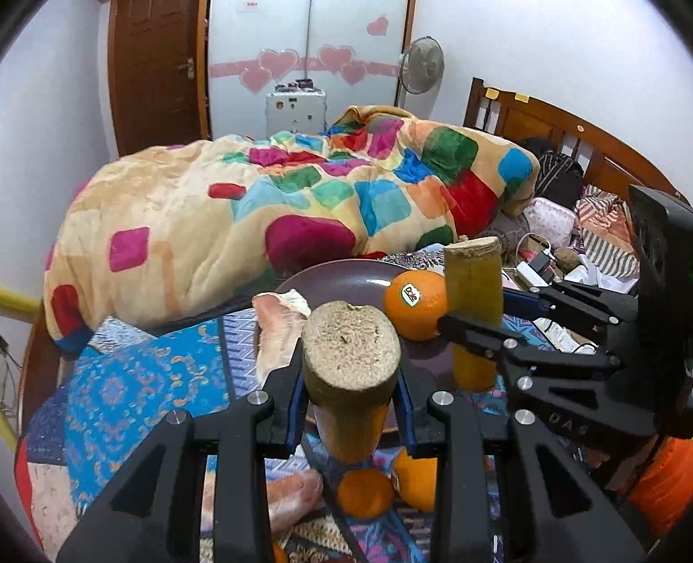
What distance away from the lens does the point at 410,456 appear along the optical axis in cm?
6.6

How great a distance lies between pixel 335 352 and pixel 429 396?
0.033 m

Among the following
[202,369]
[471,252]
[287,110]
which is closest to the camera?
[471,252]

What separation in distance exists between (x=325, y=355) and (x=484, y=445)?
55mm

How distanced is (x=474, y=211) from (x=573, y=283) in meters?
0.464

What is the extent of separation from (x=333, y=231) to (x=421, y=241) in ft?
0.639

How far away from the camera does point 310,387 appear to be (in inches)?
3.35

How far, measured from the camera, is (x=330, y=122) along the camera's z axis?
5.713 ft

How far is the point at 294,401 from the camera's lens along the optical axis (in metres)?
0.080

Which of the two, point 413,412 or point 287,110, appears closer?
point 413,412

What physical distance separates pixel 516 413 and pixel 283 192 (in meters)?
0.538

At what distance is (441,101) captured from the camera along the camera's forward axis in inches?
59.83

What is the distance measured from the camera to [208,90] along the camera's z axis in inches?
52.28

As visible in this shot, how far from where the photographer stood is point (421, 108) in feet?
5.560

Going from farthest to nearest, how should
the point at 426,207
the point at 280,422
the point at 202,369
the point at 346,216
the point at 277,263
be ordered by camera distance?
the point at 426,207, the point at 346,216, the point at 277,263, the point at 202,369, the point at 280,422

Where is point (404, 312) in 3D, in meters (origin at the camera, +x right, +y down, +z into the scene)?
(0.047, 0.025, 0.221)

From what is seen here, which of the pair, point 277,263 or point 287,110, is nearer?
point 277,263

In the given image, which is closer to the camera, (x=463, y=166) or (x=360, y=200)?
(x=360, y=200)

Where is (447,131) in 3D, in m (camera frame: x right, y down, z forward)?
(0.266, -0.394, 0.619)

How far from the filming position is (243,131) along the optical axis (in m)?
1.626

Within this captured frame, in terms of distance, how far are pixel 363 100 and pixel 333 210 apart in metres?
1.777

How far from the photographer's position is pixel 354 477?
0.468ft

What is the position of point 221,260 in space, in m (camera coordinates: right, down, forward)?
(-0.190, -0.031, 0.392)
